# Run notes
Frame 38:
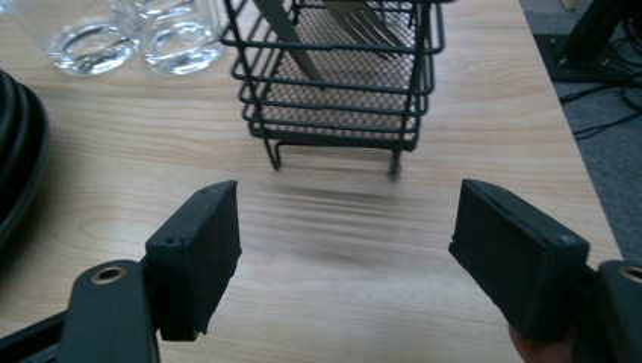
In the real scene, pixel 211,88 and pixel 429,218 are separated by 16.9 centimetres, point to point.
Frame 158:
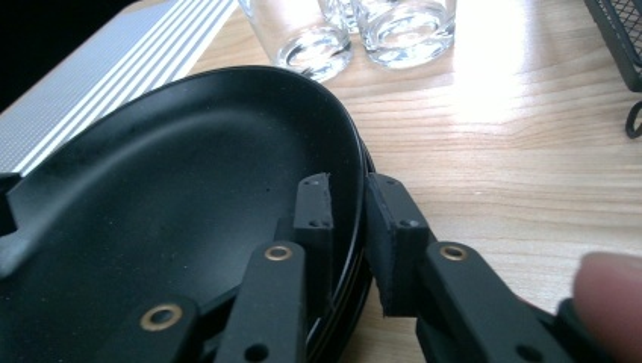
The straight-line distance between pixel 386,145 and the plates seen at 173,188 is 12.8 centimetres.
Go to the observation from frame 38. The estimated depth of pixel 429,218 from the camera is 15.8 centimetres.
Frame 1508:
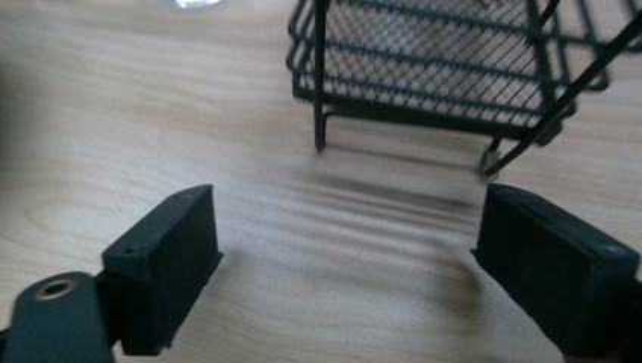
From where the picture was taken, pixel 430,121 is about 10.0 centimetres away.
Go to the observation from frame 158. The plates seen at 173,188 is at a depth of 19.5 centimetres.
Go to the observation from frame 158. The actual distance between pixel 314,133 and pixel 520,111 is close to 11.0 centimetres.
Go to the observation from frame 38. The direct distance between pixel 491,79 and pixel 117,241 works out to 24.1 centimetres.
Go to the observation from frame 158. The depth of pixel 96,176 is 20.8 centimetres.
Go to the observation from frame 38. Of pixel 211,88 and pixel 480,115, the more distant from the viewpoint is pixel 211,88.
